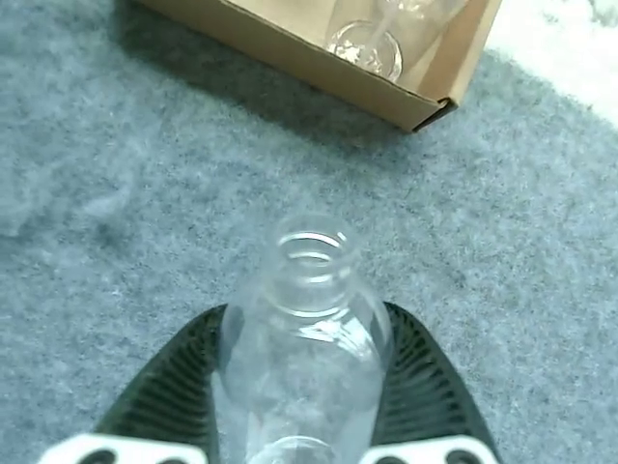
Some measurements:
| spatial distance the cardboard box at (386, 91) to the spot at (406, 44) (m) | 0.048 |
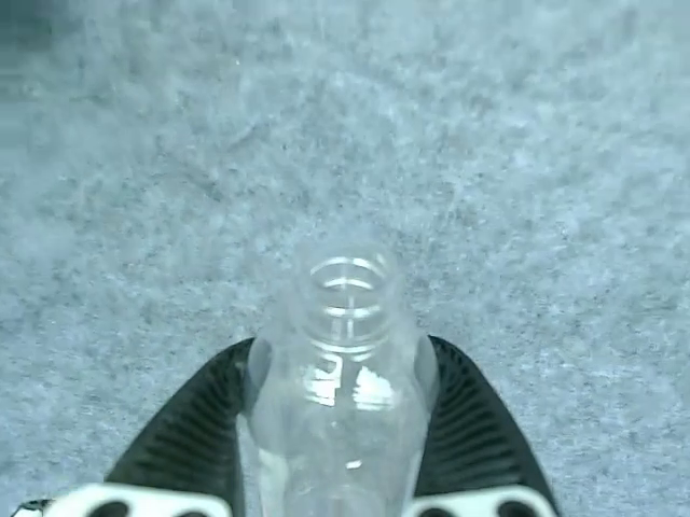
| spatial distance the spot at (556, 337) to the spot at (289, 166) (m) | 0.111 |
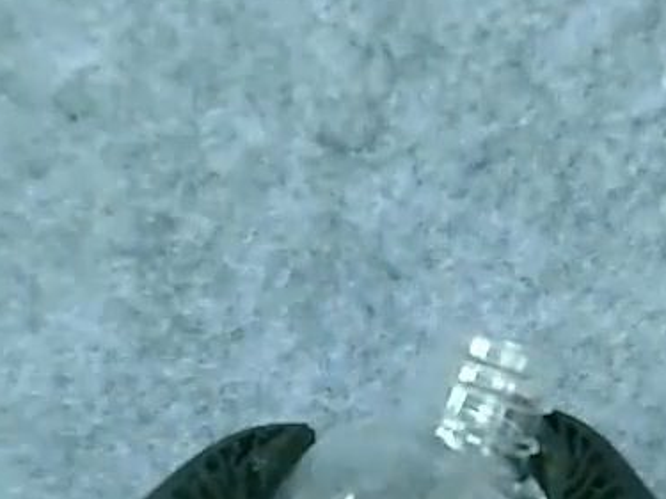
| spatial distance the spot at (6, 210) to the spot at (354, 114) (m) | 0.050 |
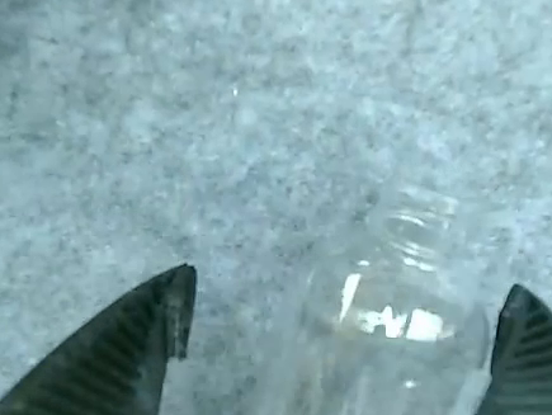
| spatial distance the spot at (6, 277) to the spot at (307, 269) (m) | 0.072 |
